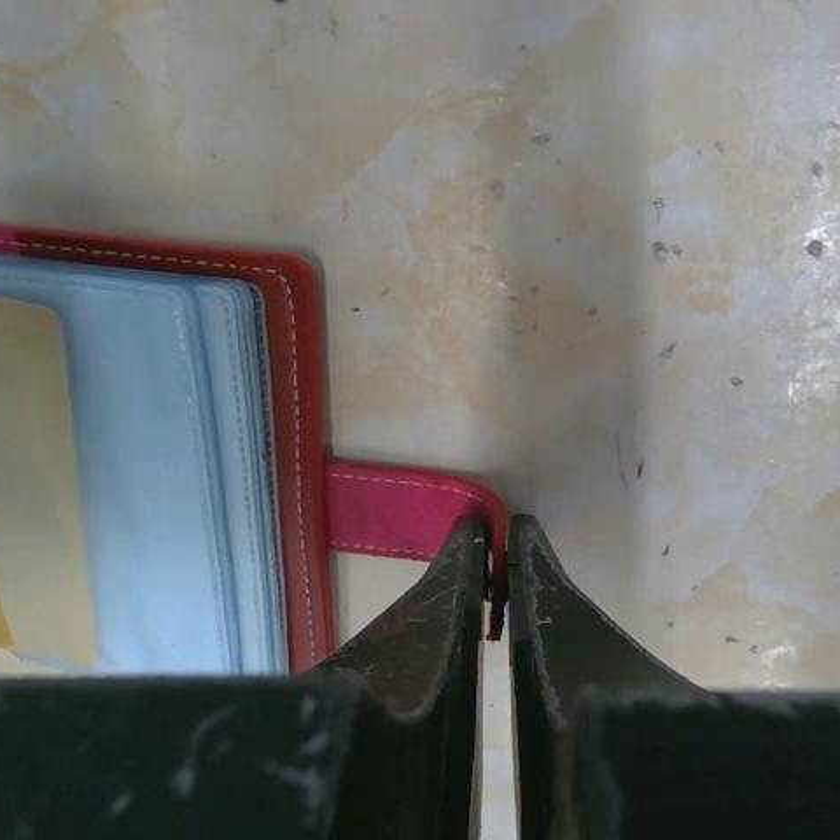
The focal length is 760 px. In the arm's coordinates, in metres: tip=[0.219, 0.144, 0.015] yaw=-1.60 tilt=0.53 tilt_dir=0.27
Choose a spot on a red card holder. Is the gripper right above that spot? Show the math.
Red card holder: pixel (364, 508)
Spot straight below the gripper: (505, 520)
Error right in the picture ~ -0.028 m
Error up in the picture ~ 0.002 m
Picture right, in the arm's axes = (cos(yaw), sin(yaw)) = (cos(-1.60), sin(-1.60)) = (-0.029, -1.000)
Picture up, in the arm's axes = (-sin(yaw), cos(yaw)) = (1.000, -0.029)
Move = error right * picture right + error up * picture up = -0.028 * (-0.029, -1.000) + 0.002 * (1.000, -0.029) = (0.003, 0.028) m
Goal = tip + move = (0.219, 0.144) + (0.003, 0.028) = (0.222, 0.172) m
Length of the move = sqrt(0.003**2 + 0.028**2) = 0.028 m
Lined up (within 0.02 m)? 0.028 >= 0.02, so no
